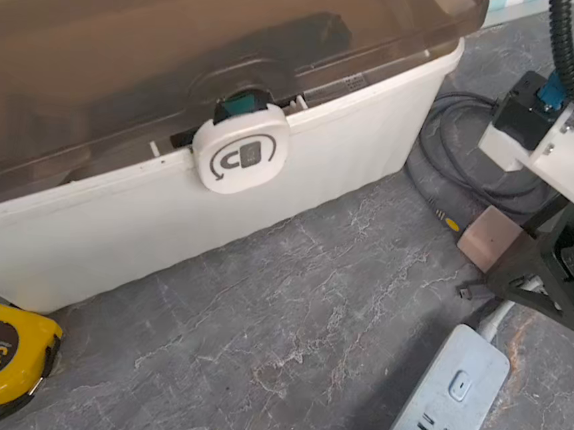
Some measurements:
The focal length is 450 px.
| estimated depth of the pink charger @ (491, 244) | 37 cm |
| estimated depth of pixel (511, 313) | 36 cm |
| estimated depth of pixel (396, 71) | 26 cm |
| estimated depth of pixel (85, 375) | 34 cm |
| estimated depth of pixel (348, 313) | 36 cm |
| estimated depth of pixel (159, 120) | 22 cm |
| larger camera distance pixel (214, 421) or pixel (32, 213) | pixel (214, 421) |
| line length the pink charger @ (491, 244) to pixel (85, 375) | 33 cm |
